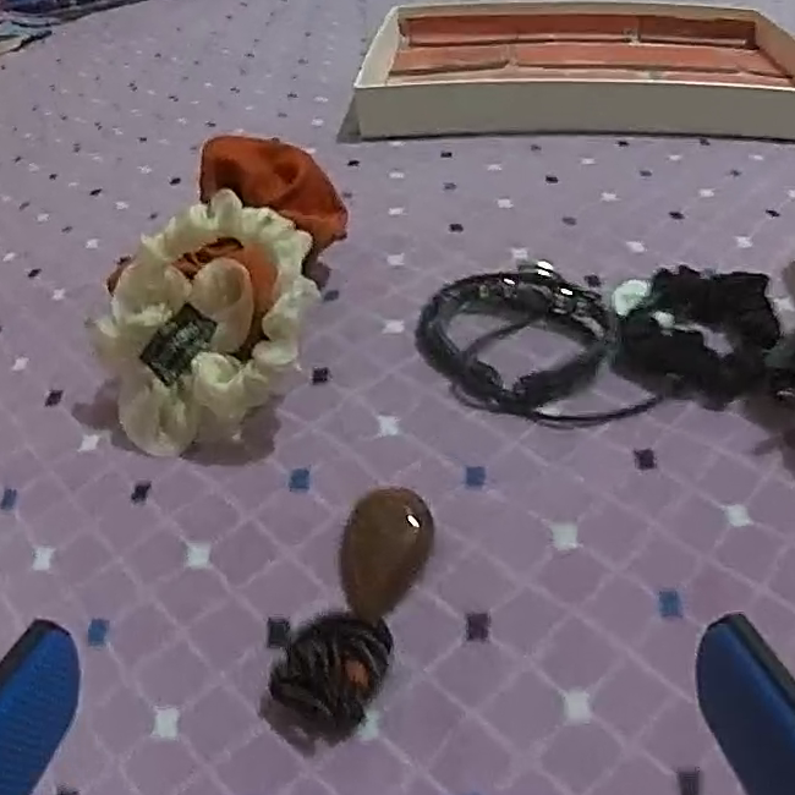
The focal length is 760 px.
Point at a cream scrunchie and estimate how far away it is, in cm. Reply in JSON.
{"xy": [221, 389], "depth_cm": 23.2}
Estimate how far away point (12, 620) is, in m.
0.203
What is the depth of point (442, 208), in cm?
36.6
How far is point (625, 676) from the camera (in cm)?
17.7
